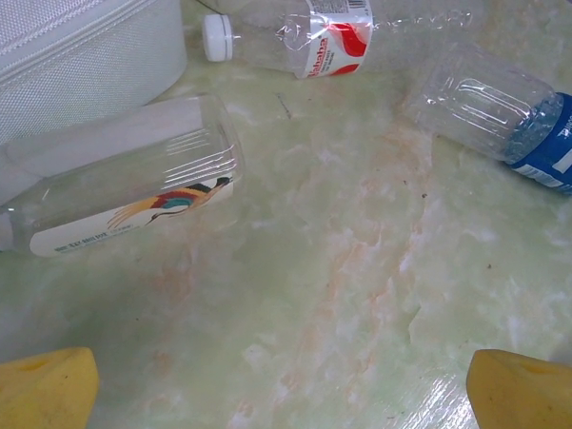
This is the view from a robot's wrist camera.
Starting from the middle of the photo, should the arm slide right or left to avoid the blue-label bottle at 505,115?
left
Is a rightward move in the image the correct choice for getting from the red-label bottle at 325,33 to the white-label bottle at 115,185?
no
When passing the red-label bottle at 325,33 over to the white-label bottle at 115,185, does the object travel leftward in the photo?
yes
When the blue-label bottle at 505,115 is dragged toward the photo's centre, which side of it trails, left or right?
right
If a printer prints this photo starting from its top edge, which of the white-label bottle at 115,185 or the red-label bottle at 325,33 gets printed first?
the red-label bottle
